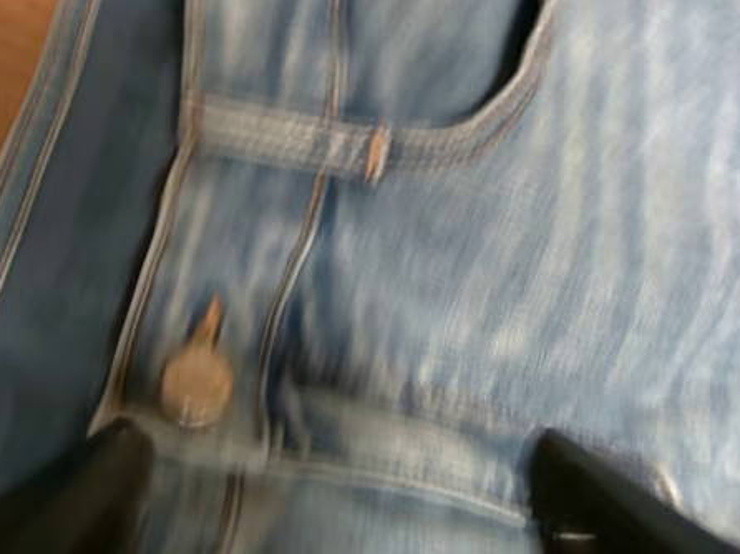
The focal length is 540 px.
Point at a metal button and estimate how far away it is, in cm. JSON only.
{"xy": [196, 377], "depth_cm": 14.8}
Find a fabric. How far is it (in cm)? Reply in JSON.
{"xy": [501, 179], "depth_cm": 17.5}
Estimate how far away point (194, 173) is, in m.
0.147
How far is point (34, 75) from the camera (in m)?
0.134
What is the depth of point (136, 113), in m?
0.141
